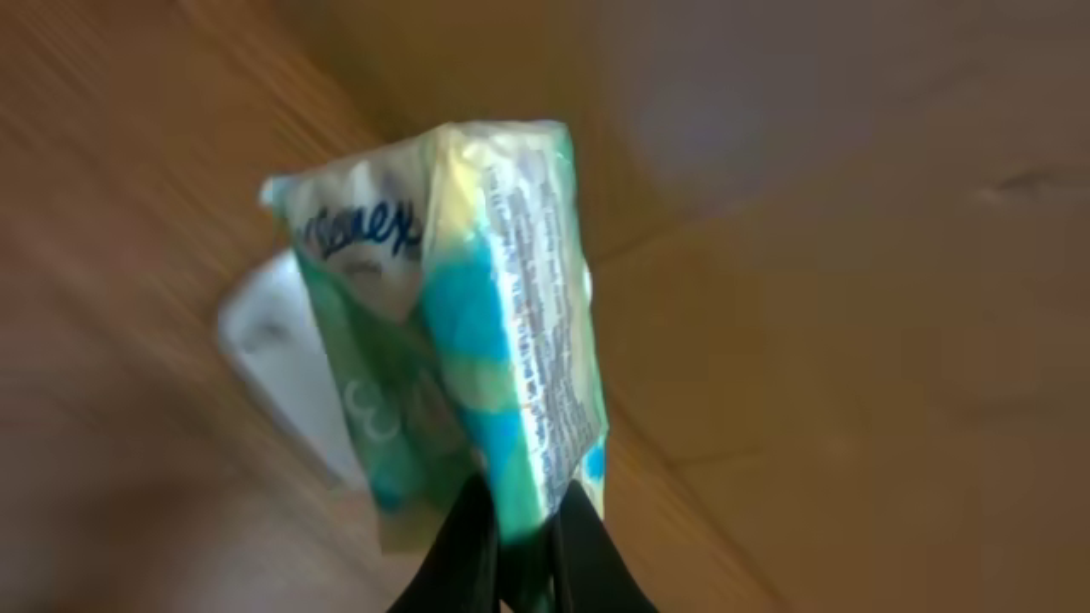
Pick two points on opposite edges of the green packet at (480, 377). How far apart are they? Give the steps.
Actual span ≈ 5.7 cm
Endpoints: (407, 140), (531, 542)
Span in pixels = √((531 − 407)² + (542 − 140)²) = 421 px
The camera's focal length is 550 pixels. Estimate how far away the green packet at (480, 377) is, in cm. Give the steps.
Depth = focal length × actual span / span in pixels = 550 × 5.7 / 421 = 7.4 cm
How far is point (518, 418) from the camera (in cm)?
7.5
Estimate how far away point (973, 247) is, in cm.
21.3
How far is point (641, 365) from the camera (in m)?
0.329
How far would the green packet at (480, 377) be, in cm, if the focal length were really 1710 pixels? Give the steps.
Depth = focal length × actual span / span in pixels = 1710 × 5.7 / 421 = 23.2 cm
